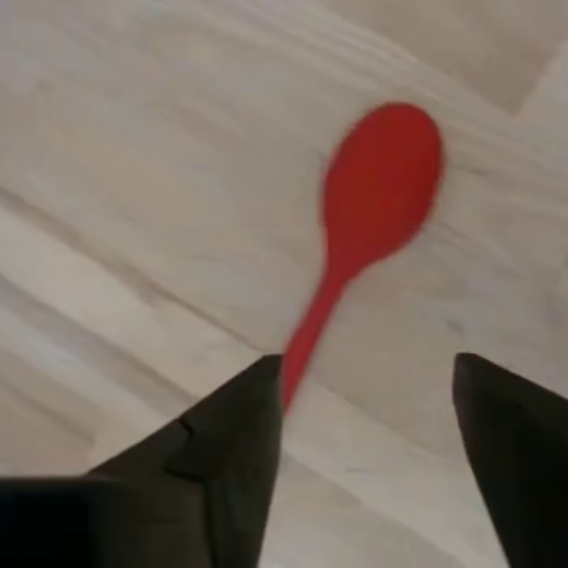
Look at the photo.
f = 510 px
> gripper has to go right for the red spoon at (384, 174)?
Yes.
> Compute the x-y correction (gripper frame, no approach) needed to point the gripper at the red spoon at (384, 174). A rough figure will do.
The gripper should go 1cm to the right and 3cm up.
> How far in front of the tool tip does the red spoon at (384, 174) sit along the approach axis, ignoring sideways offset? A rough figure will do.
The red spoon at (384, 174) is 10cm ahead.
